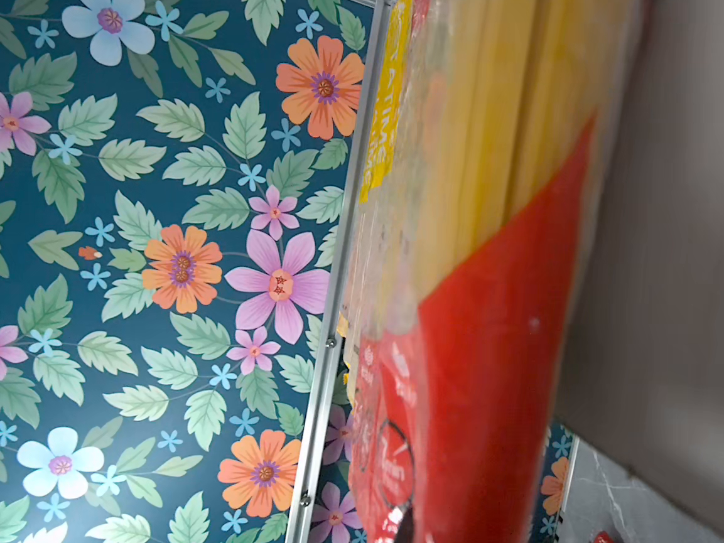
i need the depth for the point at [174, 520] ~0.627 m.
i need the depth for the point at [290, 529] ~0.606 m.
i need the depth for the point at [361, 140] ~0.583 m.
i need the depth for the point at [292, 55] ~0.577 m.
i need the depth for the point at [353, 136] ~0.592 m.
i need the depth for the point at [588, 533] ~0.521 m.
